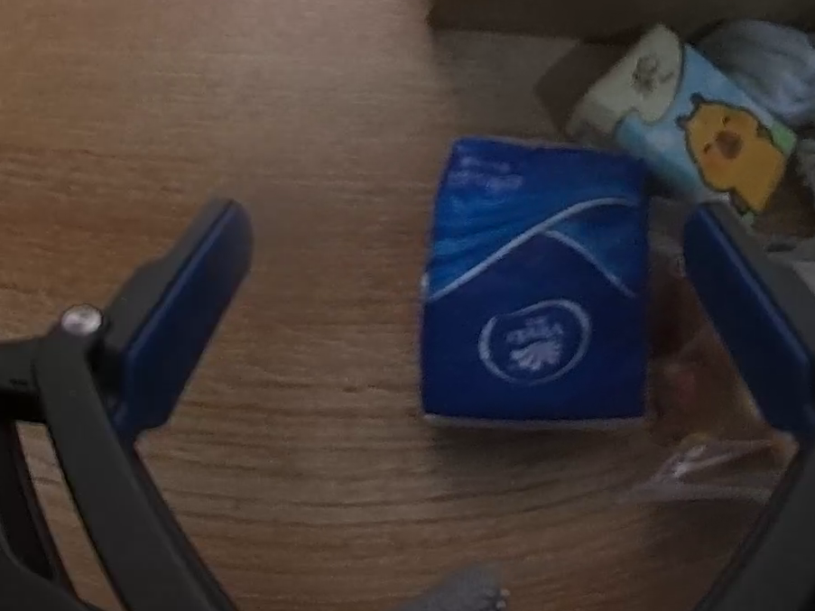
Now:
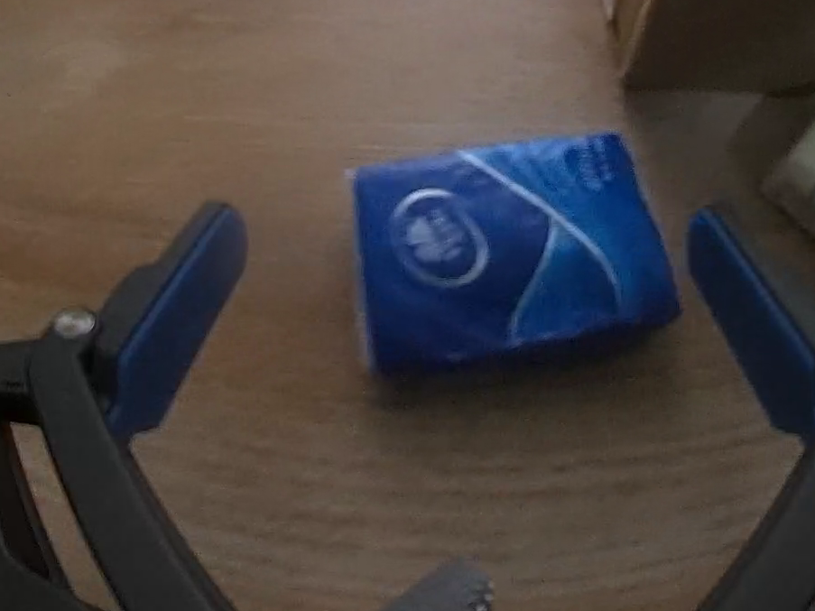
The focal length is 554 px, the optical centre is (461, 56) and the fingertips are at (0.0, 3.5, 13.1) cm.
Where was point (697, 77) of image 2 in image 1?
[508, 20]
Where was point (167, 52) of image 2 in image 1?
out of view
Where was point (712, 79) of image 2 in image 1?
[524, 23]
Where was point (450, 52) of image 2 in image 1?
out of view
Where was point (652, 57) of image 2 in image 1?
out of view
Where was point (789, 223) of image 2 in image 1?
[594, 163]
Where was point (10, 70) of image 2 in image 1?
out of view
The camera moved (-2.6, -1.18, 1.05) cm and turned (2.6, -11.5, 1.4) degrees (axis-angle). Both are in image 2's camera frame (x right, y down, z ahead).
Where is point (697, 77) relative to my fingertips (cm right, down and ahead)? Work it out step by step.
Match in image 1: (508, 20)
Lens distortion: too large to triangulate
Depth by eye ≈ 16.5 cm
Right of the camera ≈ 7.5 cm
Down from the camera ≈ 0.7 cm
From the fingertips = (right, down, depth) - fingertips = (7.5, 0.7, 16.5) - (0.0, 3.5, 13.1) = (7.5, -2.8, 3.4) cm
Would the fingertips close on that exact spot? no
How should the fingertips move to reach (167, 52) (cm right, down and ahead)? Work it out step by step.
Match in image 1: out of view, so can't triangulate
Depth by eye ≈ 18.5 cm
Right of the camera ≈ -10.9 cm
Down from the camera ≈ -0.1 cm
From the fingertips = (right, down, depth) - fingertips = (-10.9, -0.1, 18.5) - (0.0, 3.5, 13.1) = (-10.9, -3.6, 5.4) cm
Would the fingertips close on that exact spot? no
